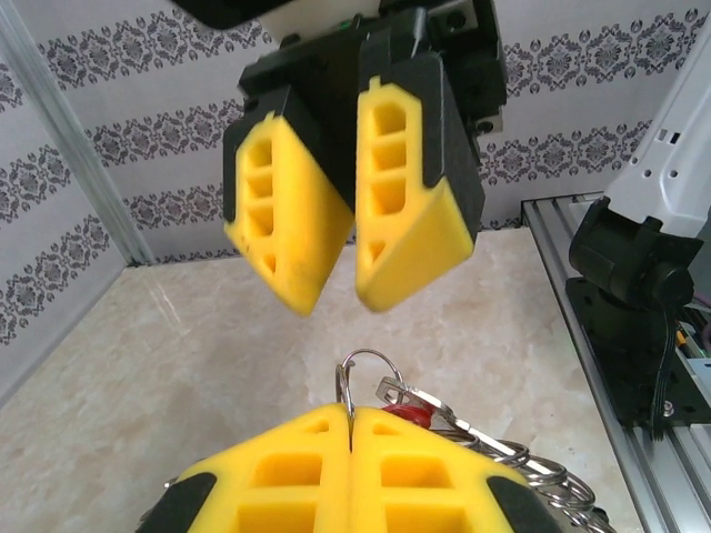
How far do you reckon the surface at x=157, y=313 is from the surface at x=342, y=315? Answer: 30.1 centimeters
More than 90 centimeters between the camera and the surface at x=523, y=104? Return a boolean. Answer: false
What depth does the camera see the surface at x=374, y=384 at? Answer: 46.9 centimeters
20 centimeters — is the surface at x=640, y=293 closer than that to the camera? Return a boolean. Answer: false
